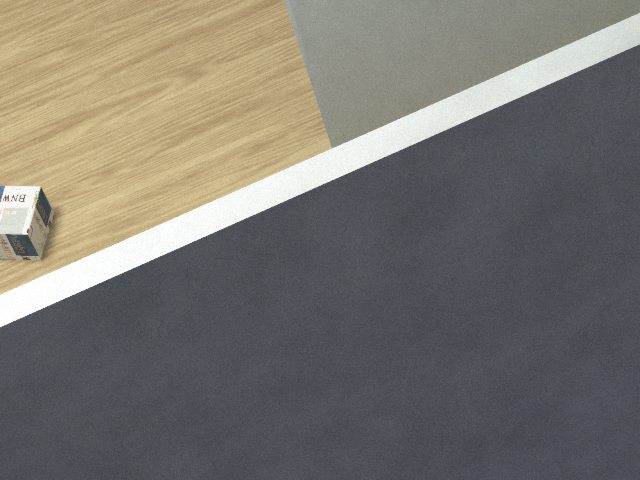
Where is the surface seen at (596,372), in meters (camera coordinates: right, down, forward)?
(0.176, 0.084, 1.530)

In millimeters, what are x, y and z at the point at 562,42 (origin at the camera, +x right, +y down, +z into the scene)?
(176, -144, 1752)

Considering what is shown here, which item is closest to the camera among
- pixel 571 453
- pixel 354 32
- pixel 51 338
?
pixel 51 338

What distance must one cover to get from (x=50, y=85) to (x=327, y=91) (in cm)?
26.7

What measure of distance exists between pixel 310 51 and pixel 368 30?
4.5 centimetres

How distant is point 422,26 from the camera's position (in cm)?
171.7

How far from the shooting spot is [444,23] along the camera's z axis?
1718 mm

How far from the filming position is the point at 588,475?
1.621 metres

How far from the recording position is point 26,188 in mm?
1807

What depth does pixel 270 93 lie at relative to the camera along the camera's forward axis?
6.105ft

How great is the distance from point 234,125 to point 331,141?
8.5 centimetres

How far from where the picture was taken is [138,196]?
5.997ft

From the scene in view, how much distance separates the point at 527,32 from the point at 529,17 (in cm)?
1.6

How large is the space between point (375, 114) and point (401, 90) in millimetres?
31

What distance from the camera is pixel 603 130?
1.349m

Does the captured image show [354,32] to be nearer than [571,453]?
No

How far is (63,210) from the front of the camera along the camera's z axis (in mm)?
1835

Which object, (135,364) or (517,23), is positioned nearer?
(135,364)

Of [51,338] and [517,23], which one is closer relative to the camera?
[51,338]

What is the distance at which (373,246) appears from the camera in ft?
4.425

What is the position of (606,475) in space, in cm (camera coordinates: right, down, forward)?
(19.4, 15.9, 163.0)

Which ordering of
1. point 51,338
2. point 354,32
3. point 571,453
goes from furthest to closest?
point 354,32, point 571,453, point 51,338

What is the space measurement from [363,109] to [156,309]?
49.7 centimetres
